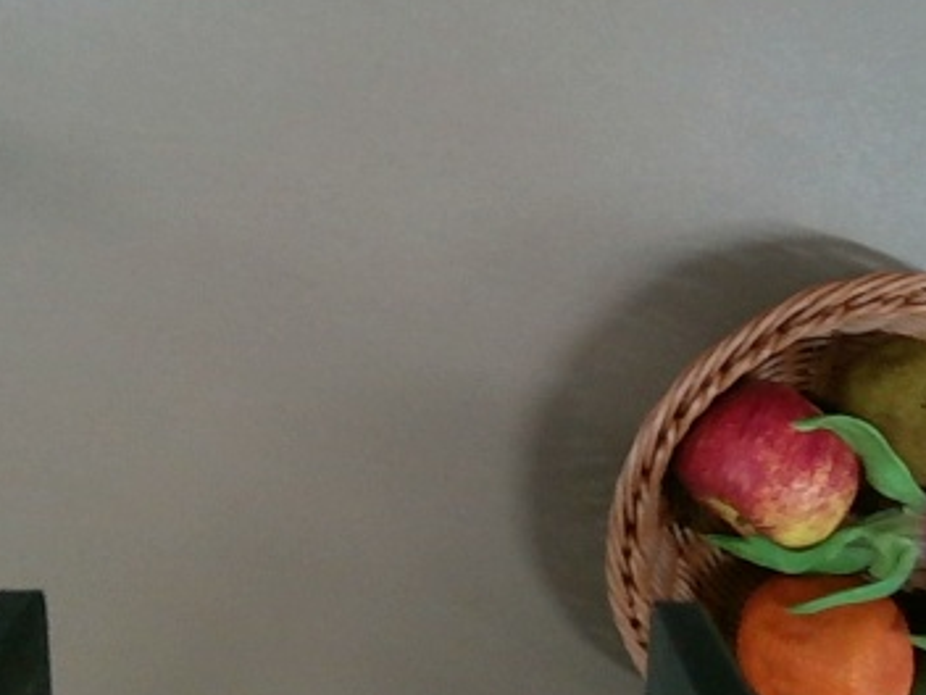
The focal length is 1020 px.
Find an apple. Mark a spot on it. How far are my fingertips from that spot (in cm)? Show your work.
Where the fingertips would meet: at (349, 657), depth ≈ 16.4 cm
Apple: at (782, 483), depth ≈ 41.3 cm
Forward = object depth - fingertip depth = 41.3 - 16.4 = 24.9 cm
Right of the fingertips ≈ 16.0 cm
Down from the fingertips ≈ 2.4 cm
Distance = √(forward² + right² + down²) = √(24.9² + 16.0² + 2.4²) = 29.7 cm
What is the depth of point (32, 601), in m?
0.145
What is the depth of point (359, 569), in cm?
51.3
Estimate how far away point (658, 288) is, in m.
0.484
